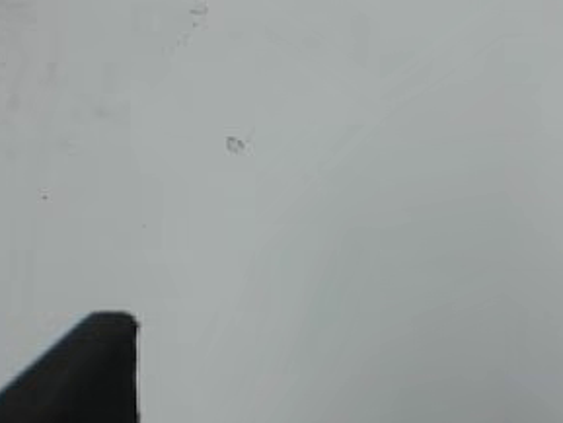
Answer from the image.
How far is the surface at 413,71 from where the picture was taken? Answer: Close to 17.4 inches.
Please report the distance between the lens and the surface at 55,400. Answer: Depth: 3.8 inches.
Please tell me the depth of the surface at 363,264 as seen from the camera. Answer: Looks like 15.2 inches.
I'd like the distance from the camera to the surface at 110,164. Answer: Close to 16.4 inches.
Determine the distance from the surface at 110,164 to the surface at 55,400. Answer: Best guess: 12.8 inches.
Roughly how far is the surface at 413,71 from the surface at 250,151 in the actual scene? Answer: It comes to 3.5 inches.
